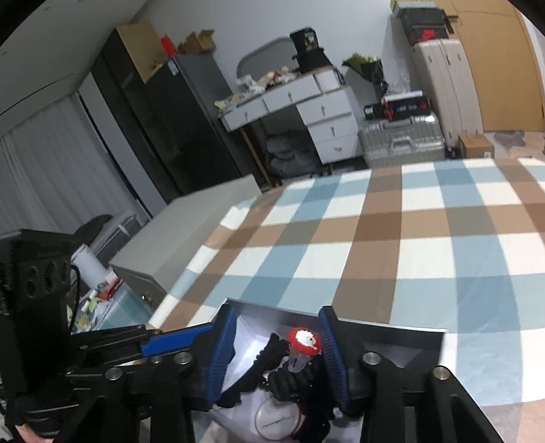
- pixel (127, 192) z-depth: 2.989 m
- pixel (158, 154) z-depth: 2.315 m
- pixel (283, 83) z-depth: 1.451 m
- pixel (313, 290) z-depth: 0.258 m
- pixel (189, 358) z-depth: 0.071 m
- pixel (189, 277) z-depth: 0.402 m
